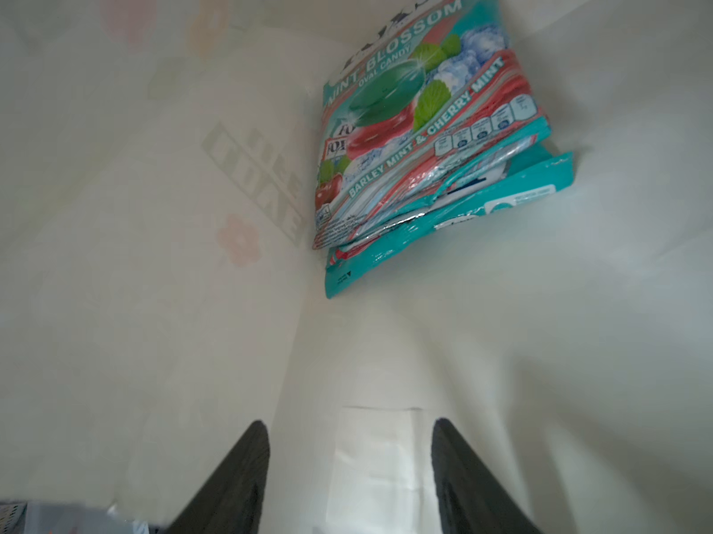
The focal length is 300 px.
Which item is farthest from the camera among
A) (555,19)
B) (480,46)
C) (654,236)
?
(555,19)

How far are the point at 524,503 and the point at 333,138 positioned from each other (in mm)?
201

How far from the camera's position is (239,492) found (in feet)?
0.231

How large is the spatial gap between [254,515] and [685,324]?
13.9cm

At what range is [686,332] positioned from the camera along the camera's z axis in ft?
0.309

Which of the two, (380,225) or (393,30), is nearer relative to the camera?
(380,225)

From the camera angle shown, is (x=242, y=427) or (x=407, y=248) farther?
(x=407, y=248)

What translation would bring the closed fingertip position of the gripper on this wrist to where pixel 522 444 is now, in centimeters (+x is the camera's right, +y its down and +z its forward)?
(6.4, 1.2, 1.8)

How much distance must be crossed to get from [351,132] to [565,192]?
0.126 metres

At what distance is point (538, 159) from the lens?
5.30 inches

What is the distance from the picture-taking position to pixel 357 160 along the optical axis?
0.183m

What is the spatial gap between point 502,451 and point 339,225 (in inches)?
5.15

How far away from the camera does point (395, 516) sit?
5.00 inches

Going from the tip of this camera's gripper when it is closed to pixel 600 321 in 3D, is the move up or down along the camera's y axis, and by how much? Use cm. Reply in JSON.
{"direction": "up", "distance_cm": 3.2}

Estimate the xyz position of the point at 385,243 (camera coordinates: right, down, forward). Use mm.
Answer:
(16, -13, 173)

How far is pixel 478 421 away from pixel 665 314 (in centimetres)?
7.1

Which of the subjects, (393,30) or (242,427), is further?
(393,30)

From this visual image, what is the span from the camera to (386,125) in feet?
0.597

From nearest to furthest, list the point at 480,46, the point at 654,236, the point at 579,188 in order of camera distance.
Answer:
the point at 654,236, the point at 579,188, the point at 480,46

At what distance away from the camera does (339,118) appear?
0.206 metres

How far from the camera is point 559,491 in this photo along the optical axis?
0.102 meters

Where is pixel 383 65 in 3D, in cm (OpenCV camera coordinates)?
(1.7, -12.3, 19.5)

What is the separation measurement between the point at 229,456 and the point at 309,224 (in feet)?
0.518

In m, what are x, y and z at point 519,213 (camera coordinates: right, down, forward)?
(0.077, -0.024, 0.144)

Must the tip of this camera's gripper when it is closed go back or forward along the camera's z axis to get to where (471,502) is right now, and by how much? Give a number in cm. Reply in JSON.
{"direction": "back", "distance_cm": 2.9}

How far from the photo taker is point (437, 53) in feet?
0.569

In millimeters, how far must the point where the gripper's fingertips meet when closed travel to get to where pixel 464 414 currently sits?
60
